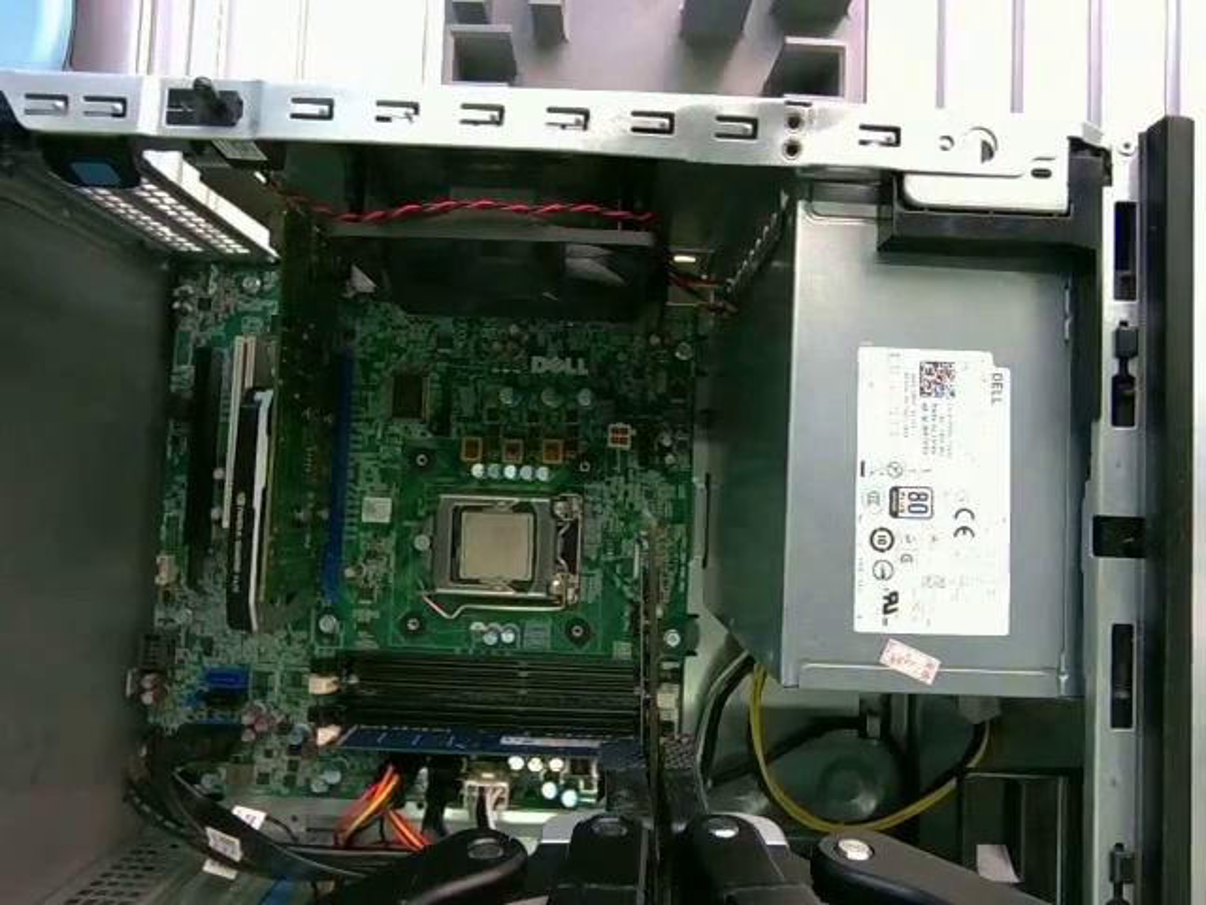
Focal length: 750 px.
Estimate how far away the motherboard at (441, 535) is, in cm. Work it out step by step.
Physical size ≈ 24.1 cm
Edge pixels: (165, 504), (685, 564)
Size in pixels = √((685 - 165)² + (564 - 504)²) = 523 px
Depth = focal length · physical size / size in pixels = 750 · 24.1 / 523 = 34.6 cm
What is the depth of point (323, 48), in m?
0.37
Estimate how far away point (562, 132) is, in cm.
19.2
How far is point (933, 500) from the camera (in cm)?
20.3
